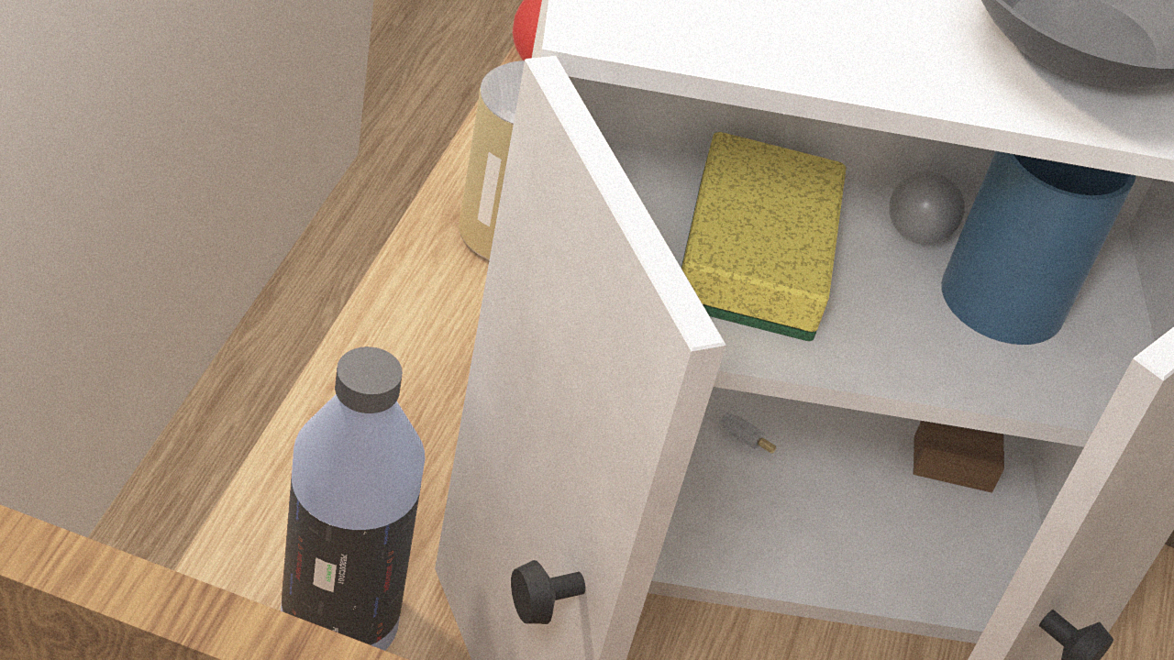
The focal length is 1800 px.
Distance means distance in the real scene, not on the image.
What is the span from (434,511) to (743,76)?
36.6 centimetres

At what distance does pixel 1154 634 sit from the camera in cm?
104.5

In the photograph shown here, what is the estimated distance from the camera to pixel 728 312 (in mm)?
900

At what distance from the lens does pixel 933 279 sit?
95.4 cm

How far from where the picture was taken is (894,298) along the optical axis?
938mm

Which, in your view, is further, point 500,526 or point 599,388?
point 500,526

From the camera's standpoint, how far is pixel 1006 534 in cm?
106.5

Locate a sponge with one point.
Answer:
(765, 236)

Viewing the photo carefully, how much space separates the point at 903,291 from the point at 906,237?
1.38 inches

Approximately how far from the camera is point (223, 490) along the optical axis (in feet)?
6.408

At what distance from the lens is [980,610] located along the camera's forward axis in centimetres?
102.1

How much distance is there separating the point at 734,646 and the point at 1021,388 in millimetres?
216

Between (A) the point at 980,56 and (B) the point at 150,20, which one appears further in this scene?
(B) the point at 150,20

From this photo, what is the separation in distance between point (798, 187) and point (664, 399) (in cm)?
30.0

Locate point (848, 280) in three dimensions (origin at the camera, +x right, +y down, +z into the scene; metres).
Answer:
(0.137, -0.026, 0.941)

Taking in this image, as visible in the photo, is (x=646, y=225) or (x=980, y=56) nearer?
(x=646, y=225)

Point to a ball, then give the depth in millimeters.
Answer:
[926,207], 944 millimeters

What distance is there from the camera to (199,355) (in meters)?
2.032

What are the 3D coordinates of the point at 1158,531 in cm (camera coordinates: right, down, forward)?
(28.3, 10.0, 89.0)
